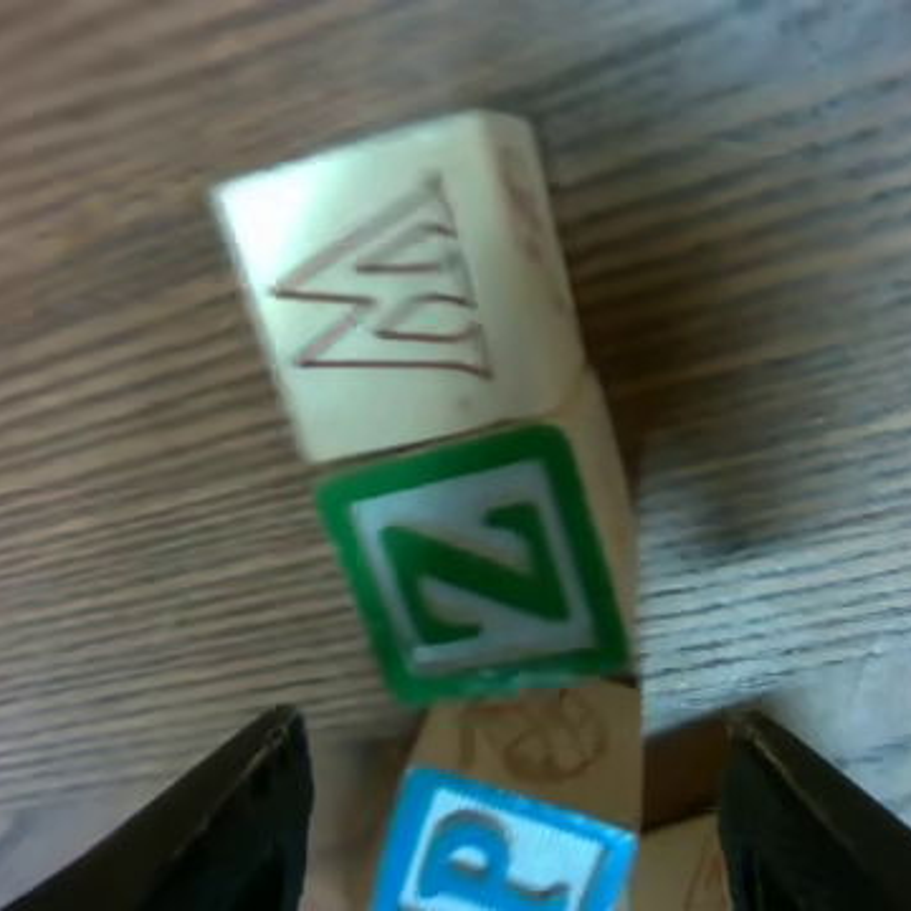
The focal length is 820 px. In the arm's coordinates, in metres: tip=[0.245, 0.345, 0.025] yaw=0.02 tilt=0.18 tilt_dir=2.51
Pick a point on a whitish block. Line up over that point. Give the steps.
Whitish block: pixel (393, 241)
Going straight down, the gripper lands at: (541, 612)
Offset right in the image ≈ -0.012 m
Offset up in the image ≈ 0.057 m
Image right, in the arm's axes = (cos(yaw), sin(yaw)) = (cos(0.02), sin(0.02)) = (1.000, 0.020)
Image up, in the arm's axes = (-sin(yaw), cos(yaw)) = (-0.020, 1.000)
Move = offset right × image right + offset up × image up = -0.012 × (1.000, 0.020) + 0.057 × (-0.020, 1.000) = (-0.013, 0.057) m
Goal = tip + move = (0.245, 0.345) + (-0.013, 0.057) = (0.232, 0.402) m
Length of the move = √((-0.013)² + 0.057²) = 0.058 m
Lined up before moving (within 0.02 m)? 0.058 ≥ 0.02, so no
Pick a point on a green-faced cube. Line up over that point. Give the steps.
Green-faced cube: pixel (477, 522)
Going straight down, the gripper lands at: (541, 612)
Offset right in the image ≈ -0.004 m
Offset up in the image ≈ 0.028 m
Image right, in the arm's axes = (cos(yaw), sin(yaw)) = (cos(0.02), sin(0.02)) = (1.000, 0.020)
Image up, in the arm's axes = (-sin(yaw), cos(yaw)) = (-0.020, 1.000)
Move = offset right × image right + offset up × image up = -0.004 × (1.000, 0.020) + 0.028 × (-0.020, 1.000) = (-0.005, 0.028) m
Goal = tip + move = (0.245, 0.345) + (-0.005, 0.028) = (0.240, 0.373) m
Length of the move = √((-0.005)² + 0.028²) = 0.028 m
Lined up before moving (within 0.02 m)? 0.028 ≥ 0.02, so no
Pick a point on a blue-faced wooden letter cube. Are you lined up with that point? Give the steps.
Blue-faced wooden letter cube: pixel (487, 851)
Going straight down, the gripper lands at: (541, 612)
Offset right in the image ≈ -0.003 m
Offset up in the image ≈ -0.017 m
Image right, in the arm's axes = (cos(yaw), sin(yaw)) = (cos(0.02), sin(0.02)) = (1.000, 0.020)
Image up, in the arm's axes = (-sin(yaw), cos(yaw)) = (-0.020, 1.000)
Move = offset right × image right + offset up × image up = -0.003 × (1.000, 0.020) + (-0.017) × (-0.020, 1.000) = (-0.003, -0.017) m
Goal = tip + move = (0.245, 0.345) + (-0.003, -0.017) = (0.242, 0.328) m
Length of the move = √((-0.003)² + (-0.017)²) = 0.017 m
Lined up (within 0.02 m)? 0.017 < 0.02, so yes
